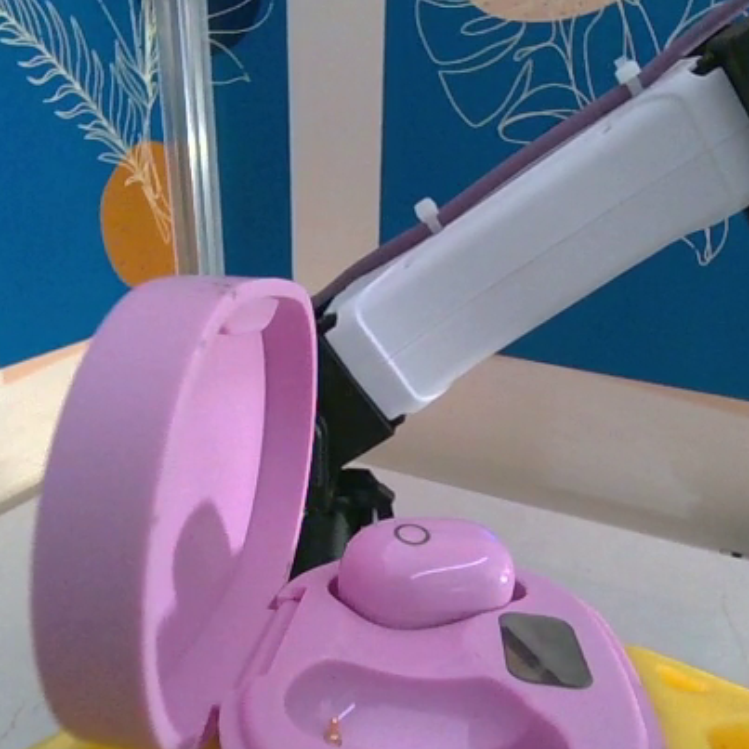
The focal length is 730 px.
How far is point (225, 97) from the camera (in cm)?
80.8
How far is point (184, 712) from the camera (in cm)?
6.3
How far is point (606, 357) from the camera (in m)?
0.741
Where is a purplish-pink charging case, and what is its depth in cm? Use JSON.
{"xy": [177, 638], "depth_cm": 7.2}
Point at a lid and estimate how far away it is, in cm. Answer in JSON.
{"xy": [173, 437], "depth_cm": 5.0}
